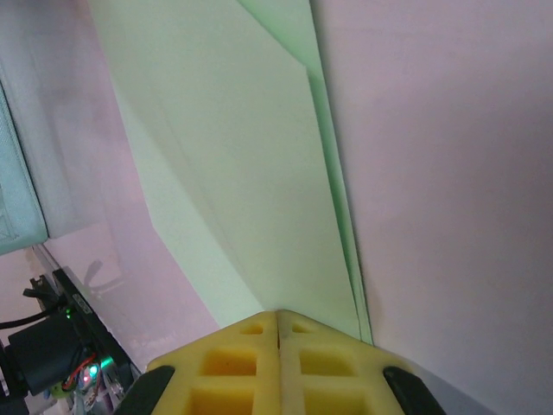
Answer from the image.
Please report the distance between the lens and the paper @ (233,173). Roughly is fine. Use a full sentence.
The depth of the paper @ (233,173) is 9 cm.

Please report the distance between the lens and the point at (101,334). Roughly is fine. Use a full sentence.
The depth of the point at (101,334) is 31 cm.

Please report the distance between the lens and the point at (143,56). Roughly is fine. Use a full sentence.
The depth of the point at (143,56) is 10 cm.

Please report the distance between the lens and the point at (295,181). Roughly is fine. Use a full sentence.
The depth of the point at (295,181) is 7 cm.

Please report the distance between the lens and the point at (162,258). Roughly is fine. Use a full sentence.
The depth of the point at (162,258) is 15 cm.

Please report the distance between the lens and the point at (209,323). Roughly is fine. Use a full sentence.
The depth of the point at (209,323) is 13 cm.

